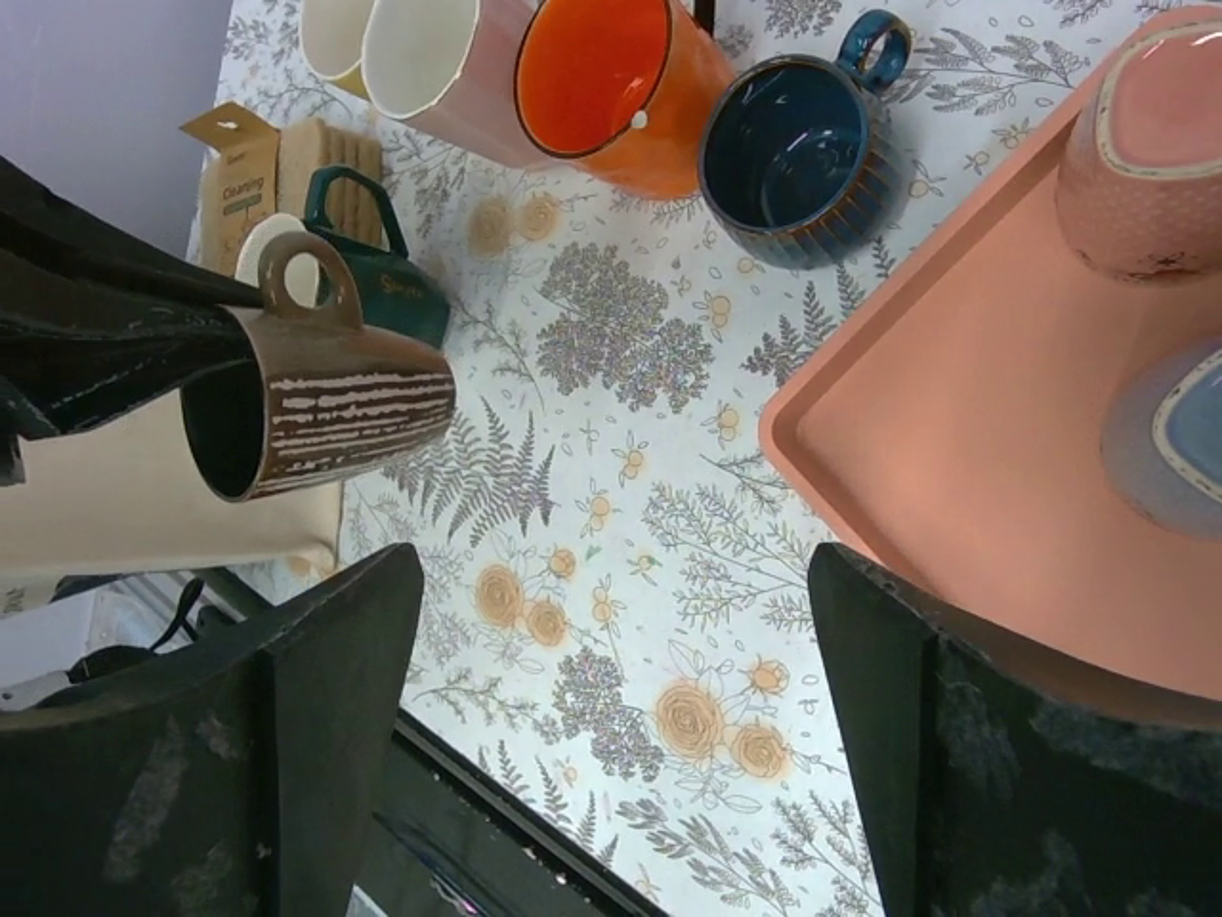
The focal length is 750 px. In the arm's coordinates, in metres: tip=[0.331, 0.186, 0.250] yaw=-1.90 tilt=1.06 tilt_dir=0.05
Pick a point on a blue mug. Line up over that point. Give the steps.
Blue mug: pixel (799, 161)
Going straight down, the gripper lands at: (888, 538)
Offset right in the picture ≈ -0.036 m
Offset up in the picture ≈ 0.184 m
Picture right, in the arm's axes = (cos(yaw), sin(yaw)) = (cos(-1.90), sin(-1.90)) = (-0.323, -0.946)
Picture up, in the arm's axes = (-sin(yaw), cos(yaw)) = (0.946, -0.323)
Move = offset right × picture right + offset up × picture up = -0.036 × (-0.323, -0.946) + 0.184 × (0.946, -0.323) = (0.186, -0.025) m
New position = tip + move = (0.331, 0.186) + (0.186, -0.025) = (0.517, 0.161) m
Length of the move = √(0.186² + (-0.025)²) = 0.188 m
Lined up already (within 0.02 m)? 0.188 ≥ 0.02, so no
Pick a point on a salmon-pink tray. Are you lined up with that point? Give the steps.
Salmon-pink tray: pixel (940, 428)
Going straight down, the gripper lands at: (888, 538)
Offset right in the picture ≈ 0.024 m
Offset up in the picture ≈ 0.047 m
Picture right, in the arm's axes = (cos(yaw), sin(yaw)) = (cos(-1.90), sin(-1.90)) = (-0.323, -0.946)
Picture up, in the arm's axes = (-sin(yaw), cos(yaw)) = (0.946, -0.323)
Move = offset right × picture right + offset up × picture up = 0.024 × (-0.323, -0.946) + 0.047 × (0.946, -0.323) = (0.037, -0.038) m
New position = tip + move = (0.331, 0.186) + (0.037, -0.038) = (0.368, 0.148) m
Length of the move = √(0.037² + (-0.038)²) = 0.053 m
Lined up (within 0.02 m)? 0.053 ≥ 0.02, so no
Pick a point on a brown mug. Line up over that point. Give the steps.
Brown mug: pixel (333, 400)
Going straight down, the gripper lands at: (888, 538)
Offset right in the picture ≈ -0.134 m
Offset up in the picture ≈ 0.050 m
Picture right, in the arm's axes = (cos(yaw), sin(yaw)) = (cos(-1.90), sin(-1.90)) = (-0.323, -0.946)
Picture up, in the arm's axes = (-sin(yaw), cos(yaw)) = (0.946, -0.323)
Move = offset right × picture right + offset up × picture up = -0.134 × (-0.323, -0.946) + 0.050 × (0.946, -0.323) = (0.091, 0.111) m
New position = tip + move = (0.331, 0.186) + (0.091, 0.111) = (0.422, 0.297) m
Length of the move = √(0.091² + 0.111²) = 0.144 m
Lined up already (within 0.02 m)? 0.144 ≥ 0.02, so no
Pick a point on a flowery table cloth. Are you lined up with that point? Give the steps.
Flowery table cloth: pixel (617, 654)
Going straight down, the gripper lands at: (888, 538)
Offset right in the picture ≈ -0.158 m
Offset up in the picture ≈ -0.068 m
Picture right, in the arm's axes = (cos(yaw), sin(yaw)) = (cos(-1.90), sin(-1.90)) = (-0.323, -0.946)
Picture up, in the arm's axes = (-sin(yaw), cos(yaw)) = (0.946, -0.323)
Move = offset right × picture right + offset up × picture up = -0.158 × (-0.323, -0.946) + (-0.068) × (0.946, -0.323) = (-0.013, 0.171) m
New position = tip + move = (0.331, 0.186) + (-0.013, 0.171) = (0.318, 0.357) m
Length of the move = √((-0.013)² + 0.171²) = 0.171 m
Lined up (within 0.02 m)? 0.171 ≥ 0.02, so no
